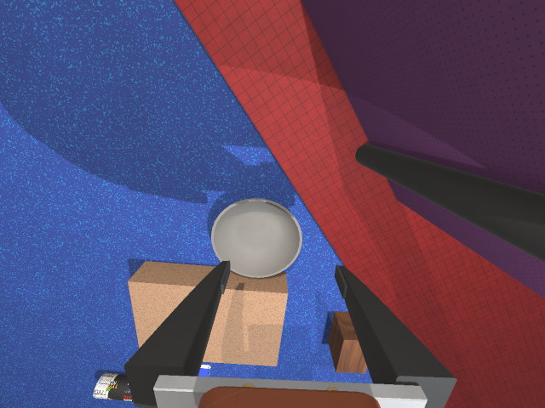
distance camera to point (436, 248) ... 117.4 cm
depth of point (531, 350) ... 145.8 cm
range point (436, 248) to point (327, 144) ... 81.8 cm
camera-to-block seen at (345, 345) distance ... 29.8 cm
